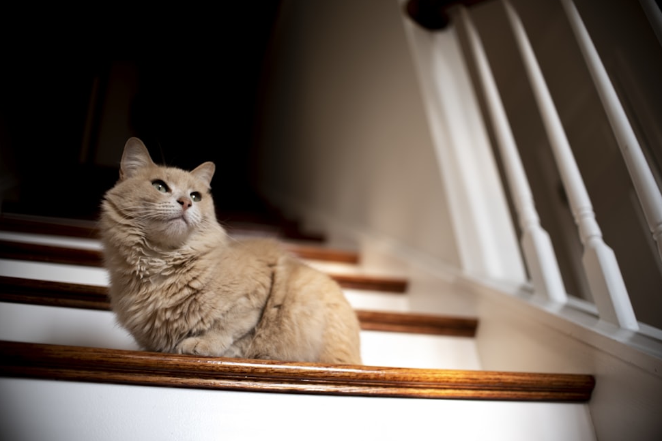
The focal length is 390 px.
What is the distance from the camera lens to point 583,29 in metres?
0.95

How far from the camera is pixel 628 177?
1301 mm

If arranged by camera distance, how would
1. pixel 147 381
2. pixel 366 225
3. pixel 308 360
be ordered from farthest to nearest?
pixel 366 225
pixel 308 360
pixel 147 381

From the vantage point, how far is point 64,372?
0.66 m

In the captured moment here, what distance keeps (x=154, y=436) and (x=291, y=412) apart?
0.24 metres

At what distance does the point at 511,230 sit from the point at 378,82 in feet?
3.86

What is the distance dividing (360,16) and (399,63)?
75 cm

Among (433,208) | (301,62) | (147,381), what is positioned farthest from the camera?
(301,62)

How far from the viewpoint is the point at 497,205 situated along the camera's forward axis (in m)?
1.41

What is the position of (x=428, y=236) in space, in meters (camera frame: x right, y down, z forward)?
(0.41, 0.07, 1.64)

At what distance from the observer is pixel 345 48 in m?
2.68

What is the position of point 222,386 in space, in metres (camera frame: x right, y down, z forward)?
(-0.20, 0.31, 0.72)

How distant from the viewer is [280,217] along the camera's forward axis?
118 inches

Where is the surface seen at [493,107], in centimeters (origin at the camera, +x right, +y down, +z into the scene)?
(52, -37, 126)

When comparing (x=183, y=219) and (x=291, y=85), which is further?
(x=291, y=85)

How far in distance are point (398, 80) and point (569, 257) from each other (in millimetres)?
1108

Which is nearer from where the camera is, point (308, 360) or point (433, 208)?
point (308, 360)

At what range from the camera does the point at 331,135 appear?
2.94 meters

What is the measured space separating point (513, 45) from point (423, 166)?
674mm

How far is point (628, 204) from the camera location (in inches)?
51.4

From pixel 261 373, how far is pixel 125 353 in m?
0.24

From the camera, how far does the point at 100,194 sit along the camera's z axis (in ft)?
2.76

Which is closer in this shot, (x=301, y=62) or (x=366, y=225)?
(x=366, y=225)
